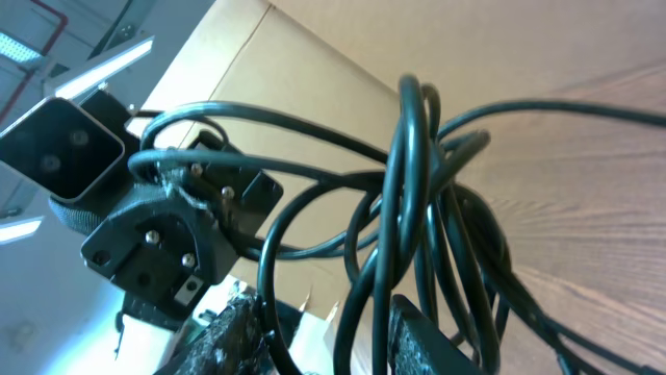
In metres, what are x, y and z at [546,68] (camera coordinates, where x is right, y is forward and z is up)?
(0.425, 0.657, 0.231)

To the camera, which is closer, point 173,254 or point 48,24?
point 173,254

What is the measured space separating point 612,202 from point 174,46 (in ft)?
13.00

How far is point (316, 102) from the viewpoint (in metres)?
1.10

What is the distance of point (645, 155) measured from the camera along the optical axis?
1.553ft

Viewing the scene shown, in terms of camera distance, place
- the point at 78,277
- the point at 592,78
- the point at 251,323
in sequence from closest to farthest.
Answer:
the point at 251,323 → the point at 592,78 → the point at 78,277

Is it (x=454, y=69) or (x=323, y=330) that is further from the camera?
(x=323, y=330)

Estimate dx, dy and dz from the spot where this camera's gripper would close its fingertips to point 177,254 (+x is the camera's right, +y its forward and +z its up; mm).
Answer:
(-78, 78, 0)

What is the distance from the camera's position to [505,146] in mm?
757

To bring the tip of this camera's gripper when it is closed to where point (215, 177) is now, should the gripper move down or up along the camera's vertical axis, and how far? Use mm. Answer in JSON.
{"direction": "up", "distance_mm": 40}

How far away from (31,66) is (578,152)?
3.64 meters

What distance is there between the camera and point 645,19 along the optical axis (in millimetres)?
480

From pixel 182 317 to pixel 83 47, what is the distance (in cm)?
396.2

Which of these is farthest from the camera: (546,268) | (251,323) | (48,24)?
(48,24)

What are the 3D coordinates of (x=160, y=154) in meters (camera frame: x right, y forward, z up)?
(-0.069, 0.137, 0.013)

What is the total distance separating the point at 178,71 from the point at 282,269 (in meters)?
0.69

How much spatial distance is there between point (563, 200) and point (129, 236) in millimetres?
621

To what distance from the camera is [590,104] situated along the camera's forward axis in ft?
1.98

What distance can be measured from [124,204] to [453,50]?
76.8 centimetres

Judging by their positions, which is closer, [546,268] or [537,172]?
[546,268]

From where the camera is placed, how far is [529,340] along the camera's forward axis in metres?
0.49

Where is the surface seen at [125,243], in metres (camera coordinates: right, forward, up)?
(-0.105, 0.172, -0.029)

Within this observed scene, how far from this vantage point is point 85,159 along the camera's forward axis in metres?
0.17

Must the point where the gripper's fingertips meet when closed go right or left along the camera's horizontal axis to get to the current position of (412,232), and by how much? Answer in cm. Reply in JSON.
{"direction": "right", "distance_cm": 2.1}

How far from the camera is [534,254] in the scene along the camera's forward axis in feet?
1.81

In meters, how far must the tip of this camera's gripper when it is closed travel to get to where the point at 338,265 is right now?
1.06

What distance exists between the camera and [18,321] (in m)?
3.33
